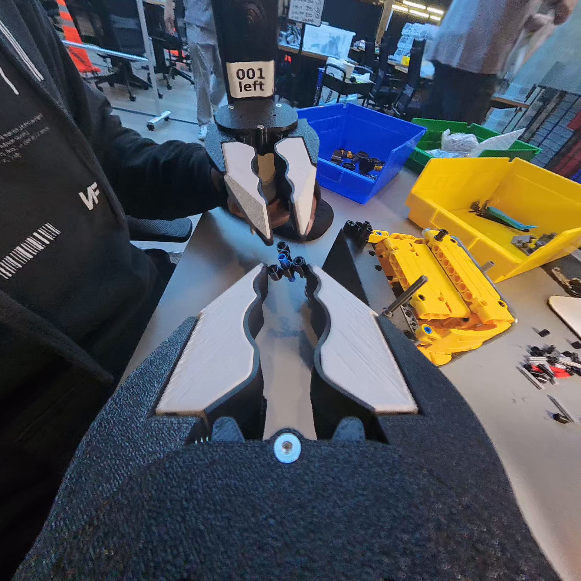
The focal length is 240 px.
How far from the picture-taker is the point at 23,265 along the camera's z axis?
156mm

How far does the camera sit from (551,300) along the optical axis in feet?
1.163

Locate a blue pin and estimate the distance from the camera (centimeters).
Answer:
[284, 262], 14.4 centimeters

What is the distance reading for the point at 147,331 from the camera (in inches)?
8.81

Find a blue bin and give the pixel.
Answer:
(361,151)

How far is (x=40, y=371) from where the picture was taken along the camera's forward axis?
0.160 metres

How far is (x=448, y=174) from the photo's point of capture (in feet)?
1.458

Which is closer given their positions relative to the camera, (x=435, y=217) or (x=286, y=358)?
(x=286, y=358)

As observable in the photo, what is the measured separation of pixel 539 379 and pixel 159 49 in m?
5.086

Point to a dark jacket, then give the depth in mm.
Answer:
(63, 188), 189 mm

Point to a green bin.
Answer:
[471,138]

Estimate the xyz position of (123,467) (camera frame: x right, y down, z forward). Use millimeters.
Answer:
(-35, 38, 52)

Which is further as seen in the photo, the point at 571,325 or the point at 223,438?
the point at 571,325

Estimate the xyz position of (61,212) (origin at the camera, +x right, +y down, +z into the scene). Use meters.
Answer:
(-0.174, -0.059, 0.185)

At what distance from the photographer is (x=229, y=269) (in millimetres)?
297

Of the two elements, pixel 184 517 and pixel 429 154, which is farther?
pixel 429 154

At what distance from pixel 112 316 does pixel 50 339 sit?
2.13 inches

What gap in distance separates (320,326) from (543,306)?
1.404 feet

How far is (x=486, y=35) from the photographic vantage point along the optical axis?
118.1 cm

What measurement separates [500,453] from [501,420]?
33 mm

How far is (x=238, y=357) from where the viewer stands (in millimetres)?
77
